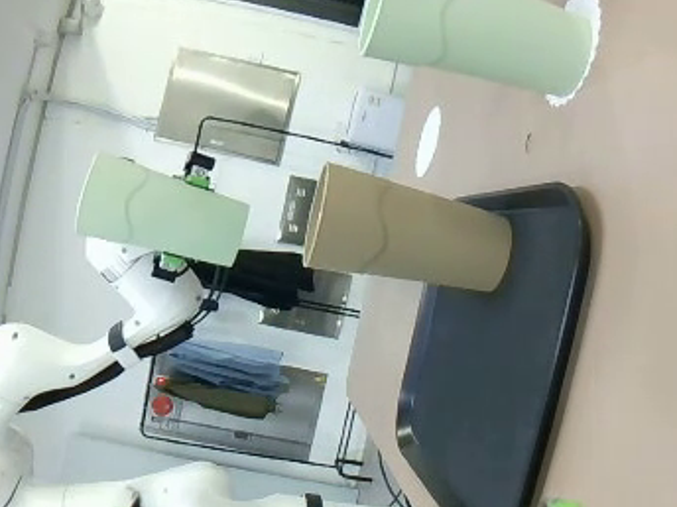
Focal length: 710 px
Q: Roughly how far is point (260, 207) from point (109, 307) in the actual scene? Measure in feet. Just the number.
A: 3.6
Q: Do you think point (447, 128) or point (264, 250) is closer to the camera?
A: point (447, 128)
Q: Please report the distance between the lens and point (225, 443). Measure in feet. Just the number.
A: 13.9
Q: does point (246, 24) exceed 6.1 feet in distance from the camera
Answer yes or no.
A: Yes
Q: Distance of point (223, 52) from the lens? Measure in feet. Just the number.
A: 14.3
